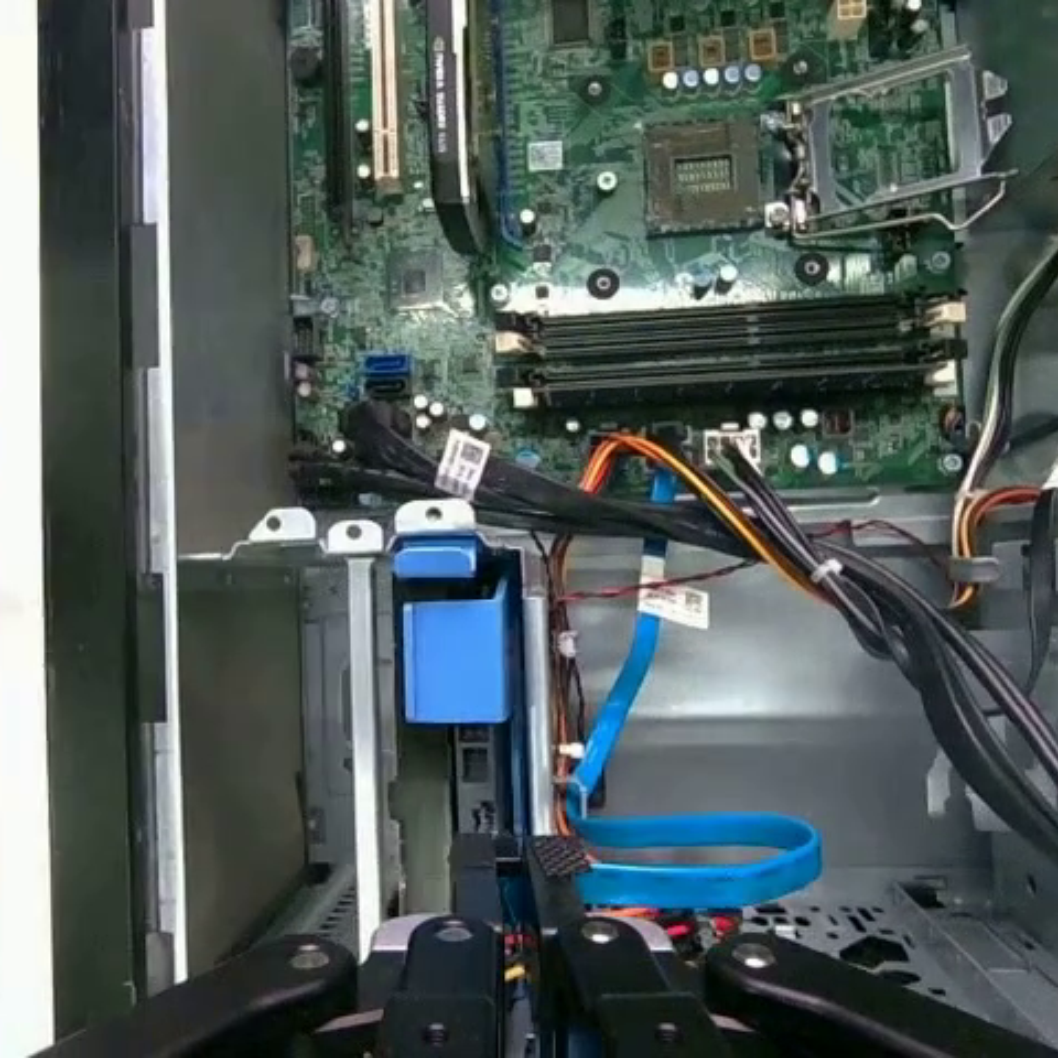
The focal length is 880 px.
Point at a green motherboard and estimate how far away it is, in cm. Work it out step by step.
Pixel: (629, 159)
Edge pixels: (294, 244), (955, 244)
Size in pixels = 955 - 294 = 661 px
Physical size ~ 24.4 cm
Distance = focal length * physical size / size in pixels = 880 * 24.4 / 661 = 32.5 cm
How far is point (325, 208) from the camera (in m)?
0.342
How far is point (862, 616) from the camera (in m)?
0.253
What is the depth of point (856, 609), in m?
0.253
